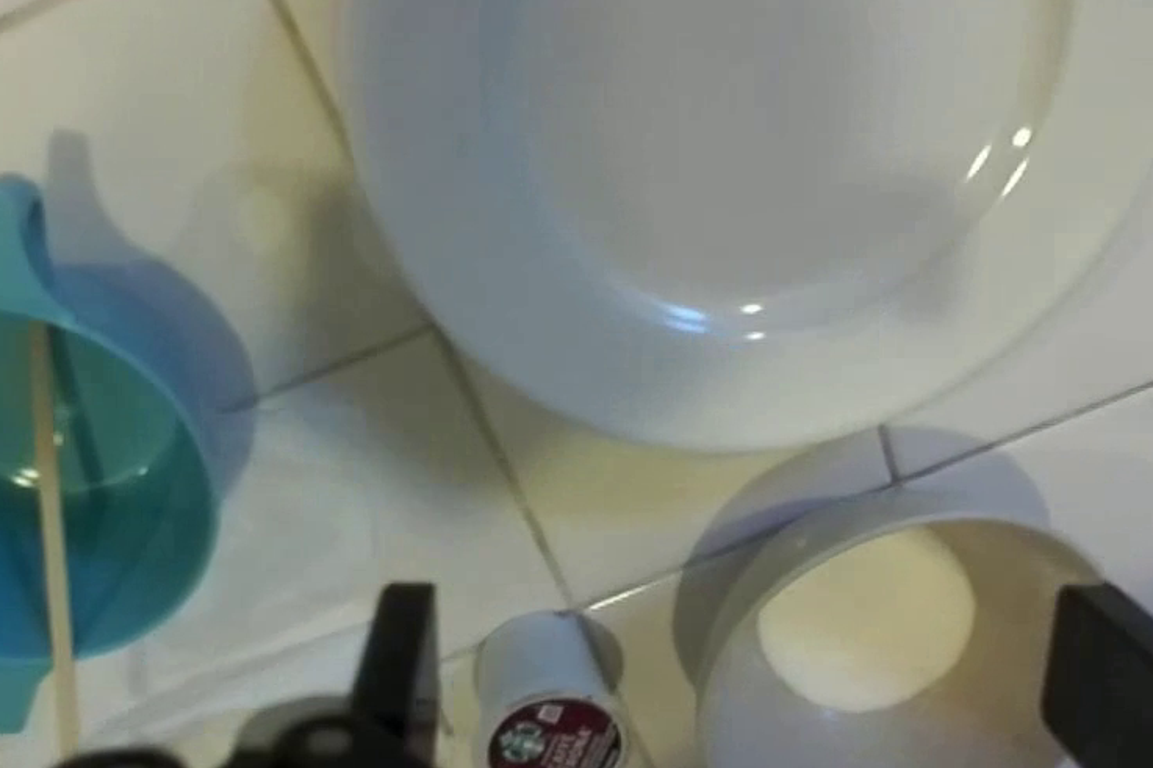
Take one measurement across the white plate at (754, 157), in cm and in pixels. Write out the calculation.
Physical size: about 20.3 cm
Opposite edges: (366, 192), (1135, 192)
Size in pixels = 1135 - 366 = 769 px
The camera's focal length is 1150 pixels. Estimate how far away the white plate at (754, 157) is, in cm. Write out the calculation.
Distance from the camera = focal length * physical size / size in pixels = 1150 * 20.3 / 769 = 30.4 cm
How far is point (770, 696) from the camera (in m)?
0.373
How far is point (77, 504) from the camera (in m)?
0.323
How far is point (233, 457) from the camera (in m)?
0.333
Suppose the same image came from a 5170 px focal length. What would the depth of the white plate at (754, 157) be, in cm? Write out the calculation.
Distance from the camera = focal length * physical size / size in pixels = 5170 * 20.3 / 769 = 136.5 cm
